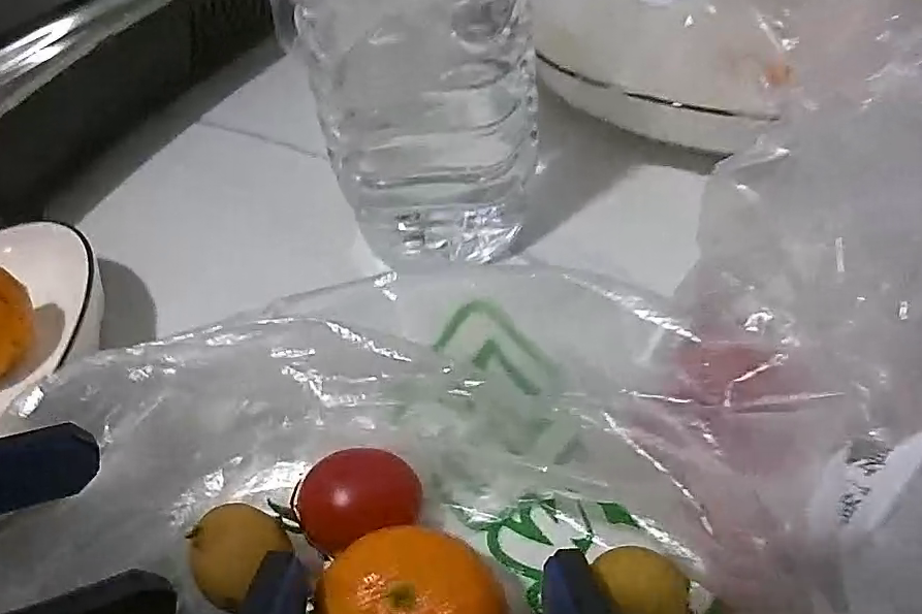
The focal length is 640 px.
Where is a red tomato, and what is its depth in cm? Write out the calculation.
Location: (354, 493)
Edges: (298, 518), (413, 472)
Span in pixels = sqrt((413 - 298)^2 + (518 - 472)^2) = 124 px
True span ≈ 2.8 cm
Depth = focal length * true span / span in pixels = 640 * 2.8 / 124 = 14.5 cm
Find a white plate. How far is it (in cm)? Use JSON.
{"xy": [50, 255], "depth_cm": 22.6}
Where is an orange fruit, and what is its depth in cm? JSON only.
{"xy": [411, 609], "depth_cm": 10.8}
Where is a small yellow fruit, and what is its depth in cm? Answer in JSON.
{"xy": [239, 535], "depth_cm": 13.4}
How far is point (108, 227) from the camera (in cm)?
27.9
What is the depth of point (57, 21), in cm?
27.8
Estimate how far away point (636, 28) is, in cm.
20.0
